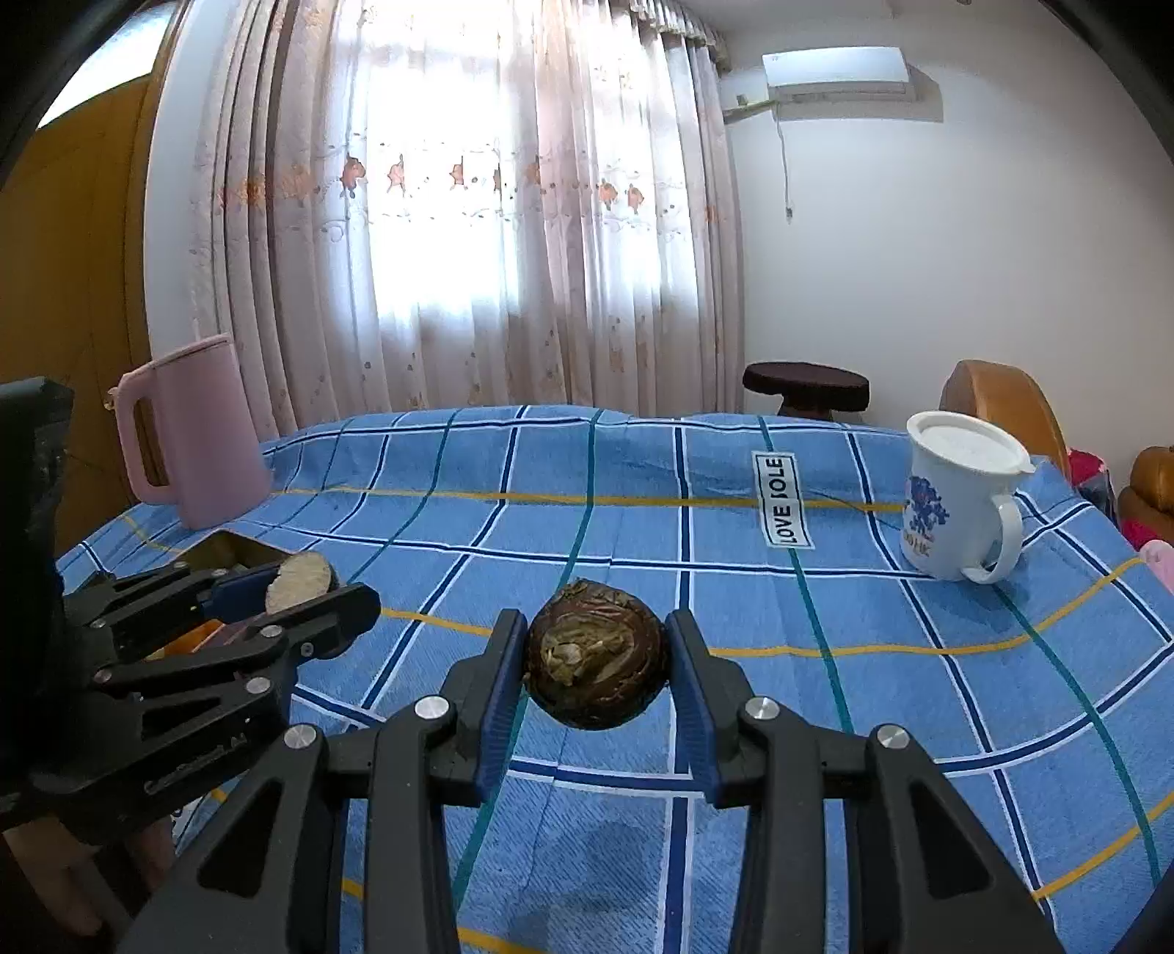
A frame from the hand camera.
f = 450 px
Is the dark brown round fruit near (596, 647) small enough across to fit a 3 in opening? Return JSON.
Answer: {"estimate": true}
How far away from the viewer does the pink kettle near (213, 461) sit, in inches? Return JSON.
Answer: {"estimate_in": 14.9}
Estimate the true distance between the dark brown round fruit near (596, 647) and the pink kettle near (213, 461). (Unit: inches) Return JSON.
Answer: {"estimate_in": 20.5}
